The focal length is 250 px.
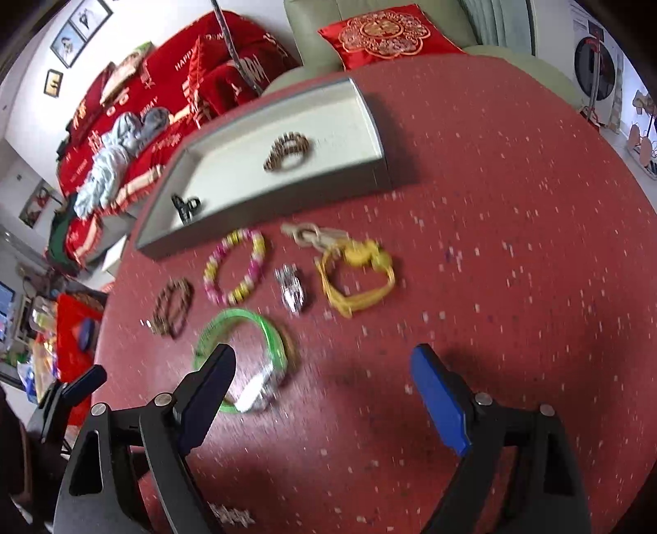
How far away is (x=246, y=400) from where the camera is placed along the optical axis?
15.2cm

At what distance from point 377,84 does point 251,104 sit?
26.9cm

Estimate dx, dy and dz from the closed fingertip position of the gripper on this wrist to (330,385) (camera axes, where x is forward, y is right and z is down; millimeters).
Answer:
(14, 4, 27)

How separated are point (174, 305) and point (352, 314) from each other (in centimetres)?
17.9

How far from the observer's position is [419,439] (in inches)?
4.40

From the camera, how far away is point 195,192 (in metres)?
0.304

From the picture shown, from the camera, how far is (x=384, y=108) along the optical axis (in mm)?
253

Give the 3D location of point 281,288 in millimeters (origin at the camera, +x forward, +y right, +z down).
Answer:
(176, -28, 6)

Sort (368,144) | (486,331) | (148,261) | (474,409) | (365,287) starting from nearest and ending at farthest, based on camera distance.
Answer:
(474,409) → (486,331) → (365,287) → (368,144) → (148,261)

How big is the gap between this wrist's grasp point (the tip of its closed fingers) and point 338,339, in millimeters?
26

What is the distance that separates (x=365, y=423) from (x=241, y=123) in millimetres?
396

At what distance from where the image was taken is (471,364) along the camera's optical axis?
11.9 cm

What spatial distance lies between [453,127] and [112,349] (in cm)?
49.2

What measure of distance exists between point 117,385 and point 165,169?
42.7cm

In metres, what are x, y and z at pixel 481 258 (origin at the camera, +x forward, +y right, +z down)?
(0.143, 0.105, -0.015)

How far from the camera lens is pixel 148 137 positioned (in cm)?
100.6

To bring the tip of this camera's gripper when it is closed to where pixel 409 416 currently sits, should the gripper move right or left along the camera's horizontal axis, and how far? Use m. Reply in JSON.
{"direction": "right", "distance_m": 0.047}

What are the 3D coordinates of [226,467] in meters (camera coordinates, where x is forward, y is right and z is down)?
(0.136, -0.069, 0.135)

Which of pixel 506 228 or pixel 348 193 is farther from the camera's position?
pixel 348 193

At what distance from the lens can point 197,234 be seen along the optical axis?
0.751 feet

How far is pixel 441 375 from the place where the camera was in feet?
0.272

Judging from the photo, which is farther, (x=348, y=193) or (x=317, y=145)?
(x=317, y=145)

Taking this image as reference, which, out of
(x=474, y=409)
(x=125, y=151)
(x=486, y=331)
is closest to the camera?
(x=474, y=409)

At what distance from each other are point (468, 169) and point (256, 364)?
0.230m

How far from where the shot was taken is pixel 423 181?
0.185m

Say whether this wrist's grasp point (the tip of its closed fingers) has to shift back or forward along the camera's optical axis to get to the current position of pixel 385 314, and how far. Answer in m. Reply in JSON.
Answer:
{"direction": "forward", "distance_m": 0.022}

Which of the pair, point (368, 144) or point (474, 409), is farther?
point (368, 144)
